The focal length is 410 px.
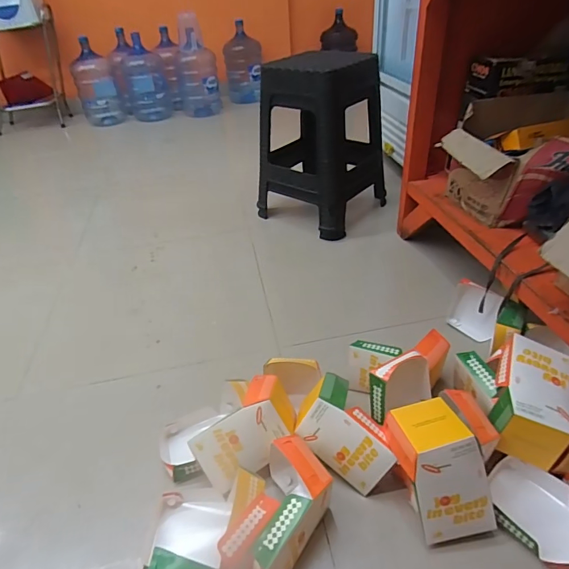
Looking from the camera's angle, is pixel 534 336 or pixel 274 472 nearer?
pixel 274 472

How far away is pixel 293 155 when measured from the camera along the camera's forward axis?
162.4 cm

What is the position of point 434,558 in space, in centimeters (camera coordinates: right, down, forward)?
(22.5, 41.0, 61.4)

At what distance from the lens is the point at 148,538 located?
2.166 ft

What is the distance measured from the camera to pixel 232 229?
5.019ft

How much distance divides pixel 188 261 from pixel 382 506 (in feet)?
2.807

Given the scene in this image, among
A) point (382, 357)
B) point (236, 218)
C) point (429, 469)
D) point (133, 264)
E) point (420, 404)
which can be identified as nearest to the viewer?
point (429, 469)

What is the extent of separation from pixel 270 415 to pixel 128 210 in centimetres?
120.0

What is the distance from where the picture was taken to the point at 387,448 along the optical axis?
0.643 meters

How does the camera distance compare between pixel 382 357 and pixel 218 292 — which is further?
pixel 218 292

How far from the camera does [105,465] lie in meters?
0.763

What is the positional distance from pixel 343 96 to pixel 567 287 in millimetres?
806

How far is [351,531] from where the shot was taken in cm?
64.7

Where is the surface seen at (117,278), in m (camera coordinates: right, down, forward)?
(-0.522, -0.019, 1.282)

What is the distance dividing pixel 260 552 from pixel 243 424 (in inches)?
7.66

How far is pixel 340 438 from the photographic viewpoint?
26.78 inches

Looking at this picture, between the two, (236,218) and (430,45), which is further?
(236,218)

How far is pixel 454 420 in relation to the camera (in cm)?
61.7

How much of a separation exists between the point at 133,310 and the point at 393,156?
4.188ft

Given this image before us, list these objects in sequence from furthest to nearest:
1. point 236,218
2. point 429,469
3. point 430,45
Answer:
point 236,218 → point 430,45 → point 429,469

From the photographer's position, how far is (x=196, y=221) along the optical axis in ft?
5.073

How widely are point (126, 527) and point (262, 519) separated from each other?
26.7 cm

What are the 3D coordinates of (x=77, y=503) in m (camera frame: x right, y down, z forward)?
(-0.359, 0.380, 0.710)
